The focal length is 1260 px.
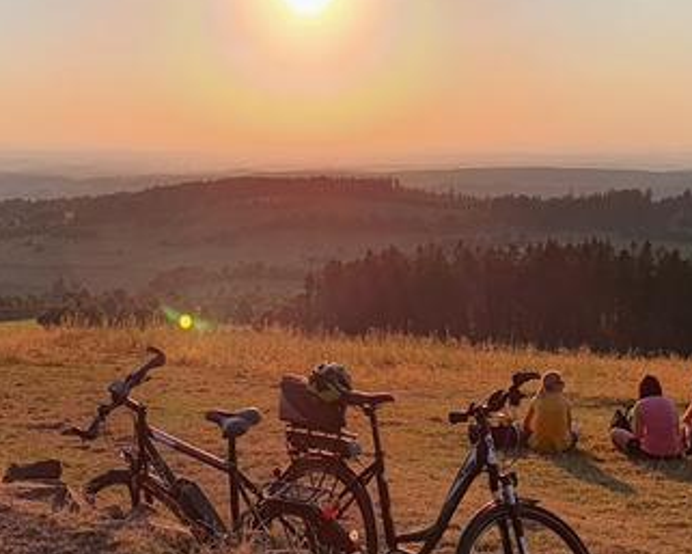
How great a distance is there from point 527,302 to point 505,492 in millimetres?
61945

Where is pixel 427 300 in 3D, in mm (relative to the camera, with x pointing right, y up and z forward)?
(4387, -1238, 68895)

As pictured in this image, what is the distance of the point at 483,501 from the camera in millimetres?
11117

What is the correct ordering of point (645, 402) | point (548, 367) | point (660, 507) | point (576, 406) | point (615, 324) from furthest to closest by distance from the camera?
point (615, 324) → point (548, 367) → point (576, 406) → point (645, 402) → point (660, 507)

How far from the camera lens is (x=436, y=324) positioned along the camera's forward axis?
65.6m

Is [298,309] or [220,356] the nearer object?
[220,356]

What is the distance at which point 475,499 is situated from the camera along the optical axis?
37.0 ft

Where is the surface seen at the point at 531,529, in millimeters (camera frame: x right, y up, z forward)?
(988, -1342, 6993)

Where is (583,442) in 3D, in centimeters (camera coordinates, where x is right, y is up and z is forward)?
(265, -184, 1457)

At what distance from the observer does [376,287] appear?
69.6 m

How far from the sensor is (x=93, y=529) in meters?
6.85

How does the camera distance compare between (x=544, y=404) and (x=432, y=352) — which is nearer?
(x=544, y=404)

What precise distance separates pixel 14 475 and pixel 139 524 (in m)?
2.88

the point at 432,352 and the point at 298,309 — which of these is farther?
the point at 298,309

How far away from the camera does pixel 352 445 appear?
7097 millimetres

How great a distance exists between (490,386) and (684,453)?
5.23m

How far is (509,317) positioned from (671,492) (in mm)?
56079

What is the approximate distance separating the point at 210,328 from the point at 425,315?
42.5 m

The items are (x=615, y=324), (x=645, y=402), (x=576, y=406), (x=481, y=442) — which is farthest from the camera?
(x=615, y=324)

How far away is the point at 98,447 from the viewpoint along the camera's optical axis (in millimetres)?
12716

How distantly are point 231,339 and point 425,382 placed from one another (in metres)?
5.24

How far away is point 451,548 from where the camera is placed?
9083 mm

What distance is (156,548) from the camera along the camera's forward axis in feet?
21.3
